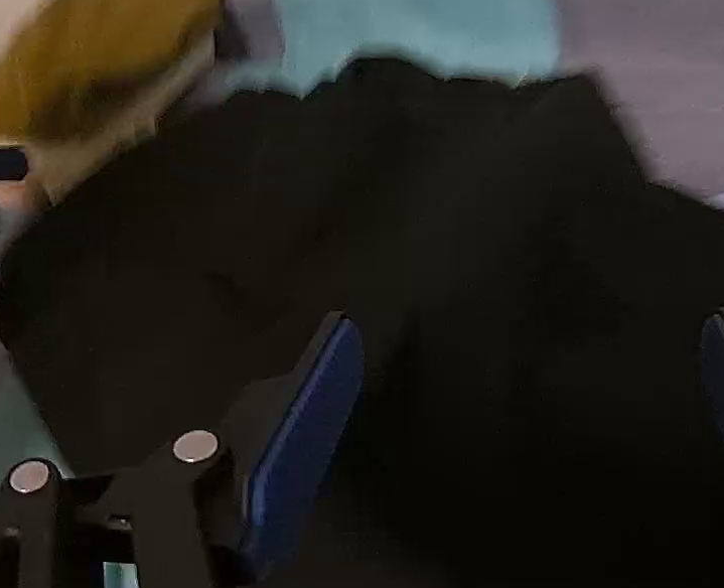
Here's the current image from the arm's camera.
**Tell me: the spot at (x=197, y=81) or the spot at (x=535, y=4), which is nearer the camera? Answer in a sentence.**
Of the spot at (x=197, y=81) and the spot at (x=535, y=4), the shallower in depth is the spot at (x=535, y=4).

**Tell me: the spot at (x=268, y=433) or the spot at (x=221, y=67), which is nearer the camera? Answer in a sentence.**
Of the spot at (x=268, y=433) and the spot at (x=221, y=67), the shallower in depth is the spot at (x=268, y=433).

**Tell me: the spot at (x=293, y=46) or the spot at (x=269, y=530), which is nearer the camera? Answer in a sentence.**
Of the spot at (x=293, y=46) and the spot at (x=269, y=530), the shallower in depth is the spot at (x=269, y=530).

**distance camera the spot at (x=34, y=140)
Answer in m. Answer in a sentence.**
The z-distance from the camera to the spot at (x=34, y=140) is 0.410m.

**Estimate, in the real 3D scene, the distance from the spot at (x=268, y=433) to the spot at (x=535, y=4). Answer in m. Answer in a sentence.**
The distance from the spot at (x=268, y=433) to the spot at (x=535, y=4) is 0.372m.

